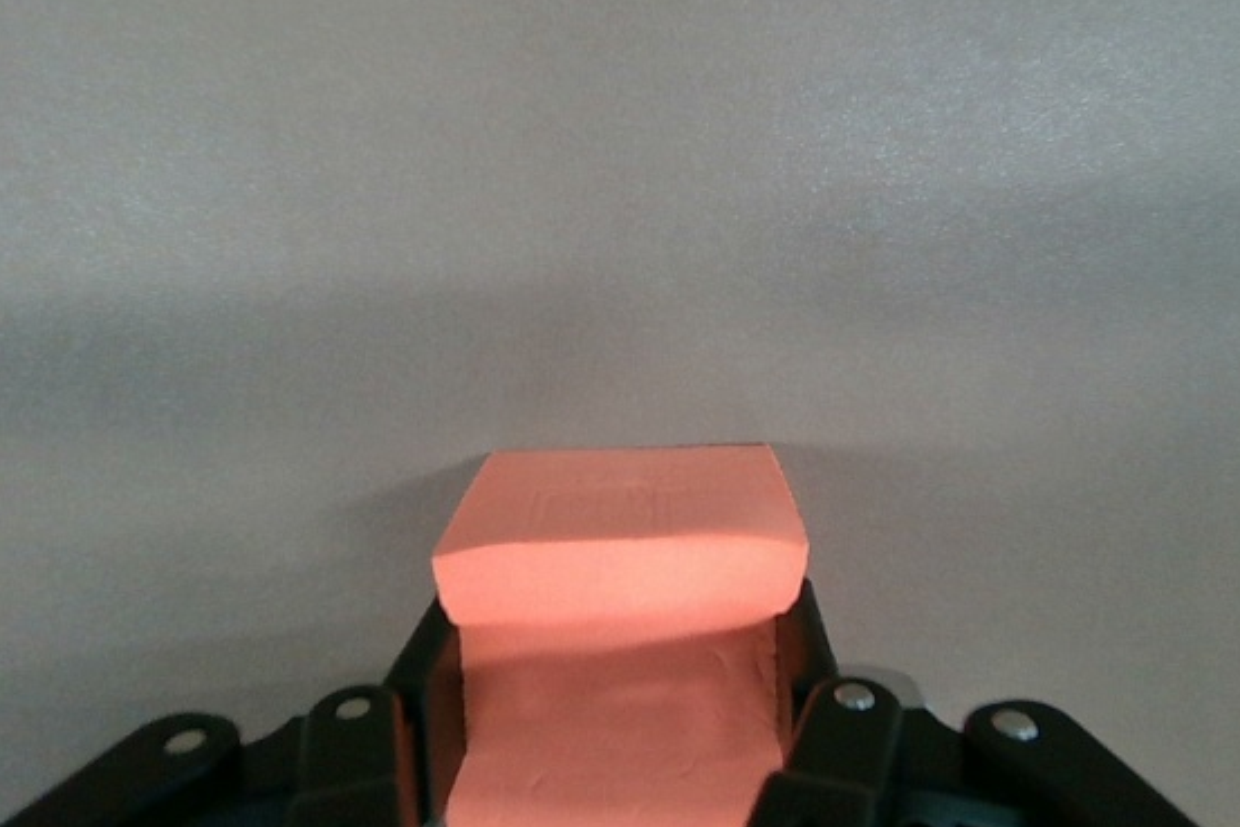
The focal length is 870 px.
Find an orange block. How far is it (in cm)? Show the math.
Location: (615, 581)
Opposite edges: (463, 642), (774, 642)
Span in the image = 774 - 463 = 311 px
True span ≈ 5.0 cm
Distance from the camera = focal length * true span / span in the image = 870 * 5.0 / 311 = 14.0 cm
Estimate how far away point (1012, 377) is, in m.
0.20
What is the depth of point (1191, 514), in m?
0.21
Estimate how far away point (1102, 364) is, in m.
0.20
